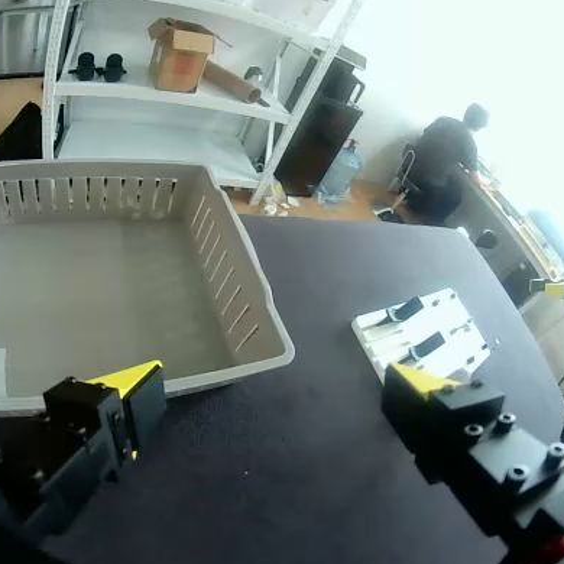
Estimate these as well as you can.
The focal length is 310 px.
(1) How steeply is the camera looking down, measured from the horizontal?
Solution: 44°
